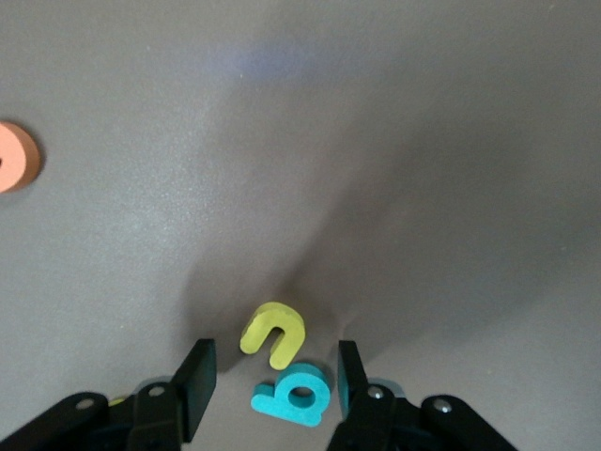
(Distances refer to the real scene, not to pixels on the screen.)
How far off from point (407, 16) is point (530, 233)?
0.102m

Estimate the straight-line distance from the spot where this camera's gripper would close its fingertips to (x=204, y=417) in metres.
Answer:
0.043

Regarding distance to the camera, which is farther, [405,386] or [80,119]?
[405,386]

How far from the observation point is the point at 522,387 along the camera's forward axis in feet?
0.548

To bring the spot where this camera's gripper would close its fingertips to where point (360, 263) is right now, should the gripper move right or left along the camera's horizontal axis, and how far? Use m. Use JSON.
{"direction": "right", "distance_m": 0.035}

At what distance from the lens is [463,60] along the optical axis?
0.462 ft

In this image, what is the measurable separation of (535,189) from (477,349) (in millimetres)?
75

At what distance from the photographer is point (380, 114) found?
14.3 cm

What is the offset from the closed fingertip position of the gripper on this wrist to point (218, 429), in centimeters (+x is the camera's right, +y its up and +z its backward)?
(-2.8, -3.3, -0.2)

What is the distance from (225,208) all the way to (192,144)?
28 millimetres

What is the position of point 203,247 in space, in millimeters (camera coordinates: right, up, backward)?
(-41, -9, -150)

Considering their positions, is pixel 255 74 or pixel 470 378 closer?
pixel 255 74

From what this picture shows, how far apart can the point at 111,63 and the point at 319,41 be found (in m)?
0.080

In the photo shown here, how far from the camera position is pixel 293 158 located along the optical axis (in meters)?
0.145

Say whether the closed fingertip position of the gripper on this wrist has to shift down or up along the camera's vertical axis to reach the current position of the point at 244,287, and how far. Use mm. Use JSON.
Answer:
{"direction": "up", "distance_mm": 34}

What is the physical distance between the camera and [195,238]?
0.490 feet

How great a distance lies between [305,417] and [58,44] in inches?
6.97

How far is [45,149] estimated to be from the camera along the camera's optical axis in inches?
5.56

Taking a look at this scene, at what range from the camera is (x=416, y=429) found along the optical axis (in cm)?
10.3

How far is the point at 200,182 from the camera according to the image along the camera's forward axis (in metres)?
0.146

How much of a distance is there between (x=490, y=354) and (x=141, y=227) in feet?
0.533

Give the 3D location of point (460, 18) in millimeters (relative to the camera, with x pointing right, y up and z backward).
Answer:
(60, 80, -138)

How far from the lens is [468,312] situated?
15.9cm

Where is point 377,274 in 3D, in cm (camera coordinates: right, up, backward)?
(3.2, -2.0, -15.5)
